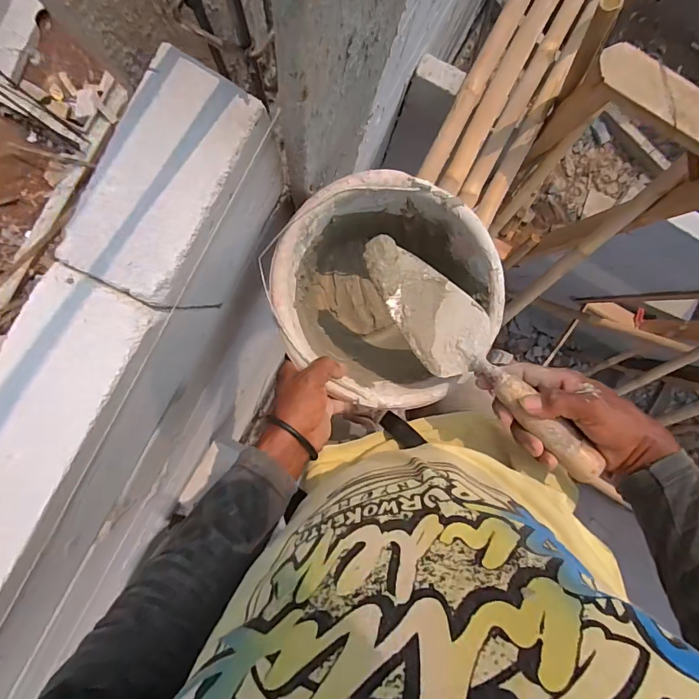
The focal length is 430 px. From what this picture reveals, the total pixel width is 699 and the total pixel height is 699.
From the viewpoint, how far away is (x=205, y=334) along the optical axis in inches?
18.99

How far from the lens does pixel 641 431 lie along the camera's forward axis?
370 mm

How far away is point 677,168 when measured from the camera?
4.054 feet

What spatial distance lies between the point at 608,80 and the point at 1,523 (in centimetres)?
130.5

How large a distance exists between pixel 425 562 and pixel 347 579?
1.71 inches

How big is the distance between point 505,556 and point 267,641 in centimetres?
12.7

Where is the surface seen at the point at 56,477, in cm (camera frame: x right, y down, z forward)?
(-19.3, 8.4, 30.2)

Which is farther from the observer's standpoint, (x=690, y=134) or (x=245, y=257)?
(x=690, y=134)

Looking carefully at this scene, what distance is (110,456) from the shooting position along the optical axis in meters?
0.380

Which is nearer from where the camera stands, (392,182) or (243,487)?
(243,487)

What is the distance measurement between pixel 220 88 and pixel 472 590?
0.330 m

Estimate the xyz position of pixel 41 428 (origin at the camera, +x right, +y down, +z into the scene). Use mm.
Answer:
(-201, 51, 298)

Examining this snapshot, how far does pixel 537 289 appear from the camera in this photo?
1.924 m

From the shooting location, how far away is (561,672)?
0.542ft

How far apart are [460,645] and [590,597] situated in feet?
0.218

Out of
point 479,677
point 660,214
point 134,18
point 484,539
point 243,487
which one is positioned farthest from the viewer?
point 660,214

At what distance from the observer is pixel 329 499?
0.343m

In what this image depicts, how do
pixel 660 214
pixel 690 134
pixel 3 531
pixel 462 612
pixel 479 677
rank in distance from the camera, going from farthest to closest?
1. pixel 660 214
2. pixel 690 134
3. pixel 3 531
4. pixel 462 612
5. pixel 479 677

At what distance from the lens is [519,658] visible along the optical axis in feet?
0.571

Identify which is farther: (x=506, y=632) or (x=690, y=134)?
(x=690, y=134)

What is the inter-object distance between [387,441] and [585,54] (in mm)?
1184

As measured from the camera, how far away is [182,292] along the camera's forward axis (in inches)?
12.84

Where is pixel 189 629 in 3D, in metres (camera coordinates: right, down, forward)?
(-0.114, 0.202, 0.329)
